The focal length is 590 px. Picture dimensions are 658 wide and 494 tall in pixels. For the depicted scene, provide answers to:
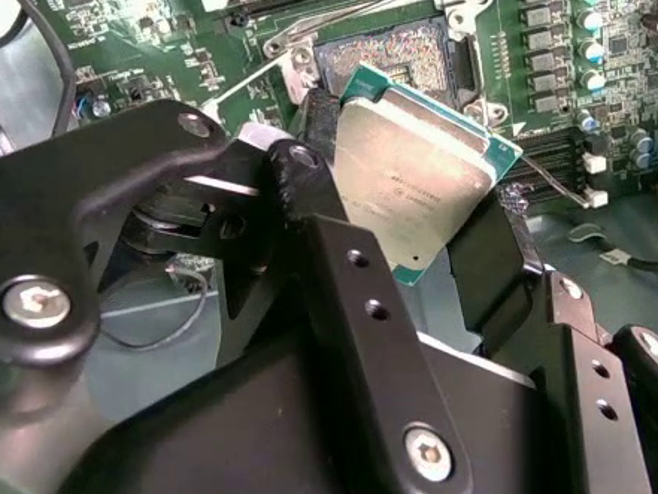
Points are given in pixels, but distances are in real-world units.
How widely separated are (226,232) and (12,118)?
242 millimetres

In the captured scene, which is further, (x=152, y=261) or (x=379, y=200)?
(x=379, y=200)

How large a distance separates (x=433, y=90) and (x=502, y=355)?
7.04 inches

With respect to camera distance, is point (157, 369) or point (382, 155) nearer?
point (382, 155)

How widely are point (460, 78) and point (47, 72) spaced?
0.647 feet

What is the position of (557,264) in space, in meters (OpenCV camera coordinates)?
(0.112, 0.009, 0.283)

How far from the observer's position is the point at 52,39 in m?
0.254

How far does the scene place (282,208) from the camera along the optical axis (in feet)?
0.329

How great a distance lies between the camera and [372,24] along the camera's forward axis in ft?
0.825

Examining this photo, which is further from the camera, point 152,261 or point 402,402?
point 152,261

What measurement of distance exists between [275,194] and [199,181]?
13mm

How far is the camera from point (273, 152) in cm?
11.5

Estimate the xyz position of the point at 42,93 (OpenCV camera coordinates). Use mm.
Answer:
(-140, -75, 291)

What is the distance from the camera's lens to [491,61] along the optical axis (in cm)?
26.1

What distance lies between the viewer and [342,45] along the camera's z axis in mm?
255

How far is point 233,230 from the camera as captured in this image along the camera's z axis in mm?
112

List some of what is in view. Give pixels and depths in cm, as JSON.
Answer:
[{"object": "cpu", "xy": [415, 161], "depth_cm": 14.1}]

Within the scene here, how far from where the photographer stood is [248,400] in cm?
6.9
